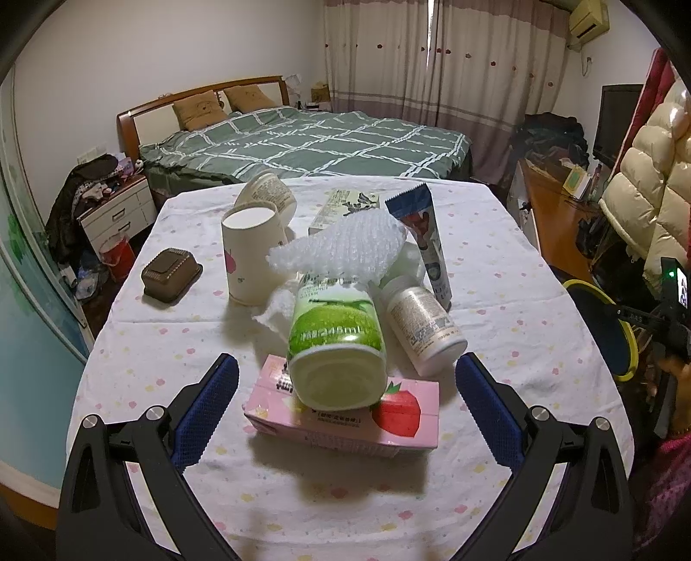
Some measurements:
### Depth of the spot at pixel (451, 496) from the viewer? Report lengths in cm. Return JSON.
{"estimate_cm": 13.0}

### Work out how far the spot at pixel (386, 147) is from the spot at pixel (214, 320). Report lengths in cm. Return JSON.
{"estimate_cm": 133.4}

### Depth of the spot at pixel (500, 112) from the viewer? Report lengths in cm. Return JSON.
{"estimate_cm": 196.5}

